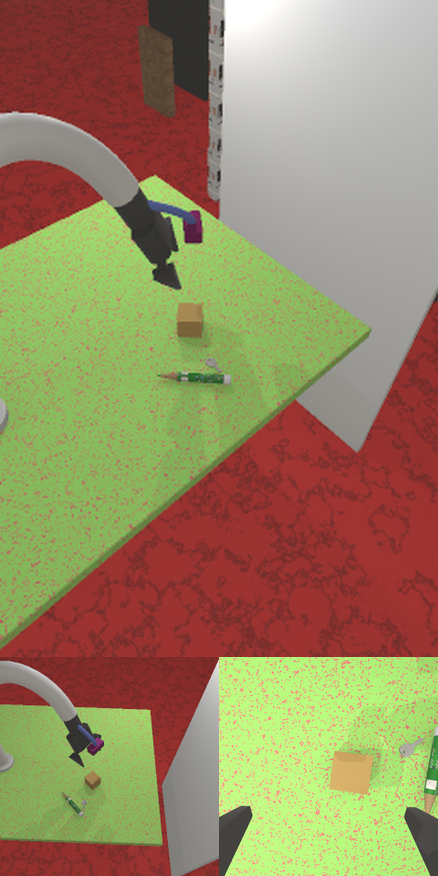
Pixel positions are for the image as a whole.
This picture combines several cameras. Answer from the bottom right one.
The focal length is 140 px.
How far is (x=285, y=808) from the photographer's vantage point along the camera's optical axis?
0.223m

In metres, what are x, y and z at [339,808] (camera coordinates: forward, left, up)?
(0.220, -0.016, -0.064)

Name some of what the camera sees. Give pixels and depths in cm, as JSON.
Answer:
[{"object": "key", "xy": [409, 748], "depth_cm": 21.1}, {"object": "marker", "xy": [432, 775], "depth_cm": 20.0}, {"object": "block", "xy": [350, 772], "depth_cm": 17.2}]

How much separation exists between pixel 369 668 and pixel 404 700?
0.237 feet

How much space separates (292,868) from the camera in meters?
0.224

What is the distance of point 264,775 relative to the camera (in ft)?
0.736

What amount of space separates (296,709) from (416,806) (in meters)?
0.234

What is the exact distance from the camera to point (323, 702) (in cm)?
21.9

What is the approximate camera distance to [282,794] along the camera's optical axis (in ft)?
0.733

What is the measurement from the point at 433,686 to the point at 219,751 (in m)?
0.341

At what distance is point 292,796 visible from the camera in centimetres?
22.3

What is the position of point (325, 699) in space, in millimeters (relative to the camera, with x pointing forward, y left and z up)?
(219, 5, 102)

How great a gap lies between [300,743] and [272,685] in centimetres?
9.9

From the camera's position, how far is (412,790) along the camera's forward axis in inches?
8.47

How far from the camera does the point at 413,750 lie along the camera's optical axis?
0.211 metres
